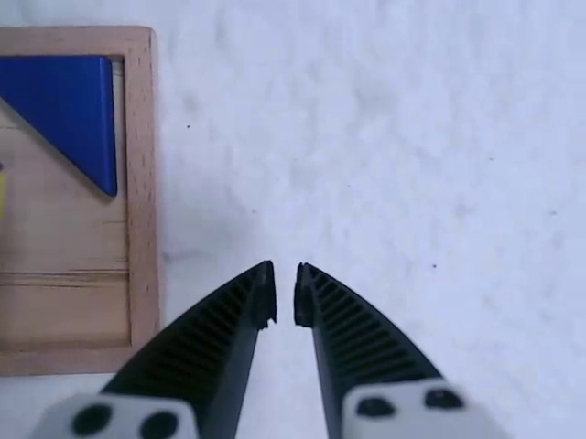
(1) What distance separates point (430, 224) from the camera?
A: 15.5 centimeters B: 23.2 centimeters C: 10.3 centimeters
Solution: A
(2) What's the camera's distance to point (567, 268)?
A: 7.5 centimeters B: 15.7 centimeters C: 3.6 centimeters
Solution: B
(3) Is point (265, 296) located more distant from the camera compared to point (28, 410)?
A: Yes B: No
Solution: B
(4) Find the depth of point (65, 329).
A: 142.9 centimeters B: 31.8 centimeters C: 15.0 centimeters D: 67.4 centimeters
Solution: C
